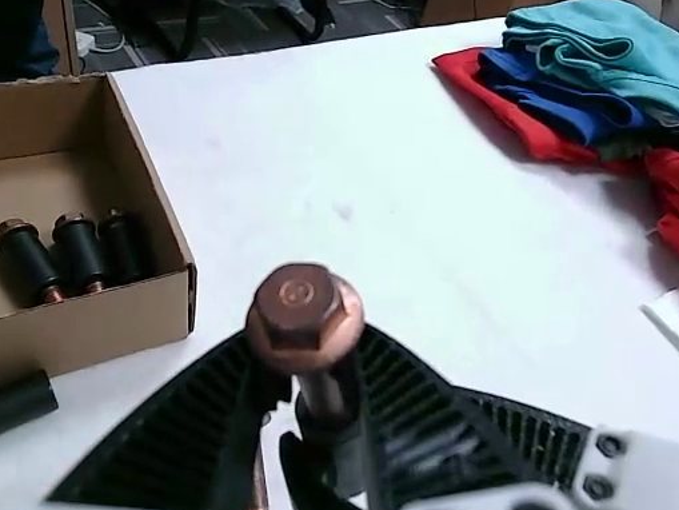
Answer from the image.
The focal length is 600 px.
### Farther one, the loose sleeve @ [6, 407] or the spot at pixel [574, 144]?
The spot at pixel [574, 144] is deeper.

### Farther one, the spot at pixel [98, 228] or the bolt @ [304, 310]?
The spot at pixel [98, 228] is deeper.

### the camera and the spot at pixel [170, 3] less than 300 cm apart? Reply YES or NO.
YES.

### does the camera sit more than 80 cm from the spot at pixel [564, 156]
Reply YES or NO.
NO.

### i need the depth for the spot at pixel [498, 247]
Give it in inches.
It's about 15.1 in away.

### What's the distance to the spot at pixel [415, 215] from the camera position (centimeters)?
It's 39.3 cm away.

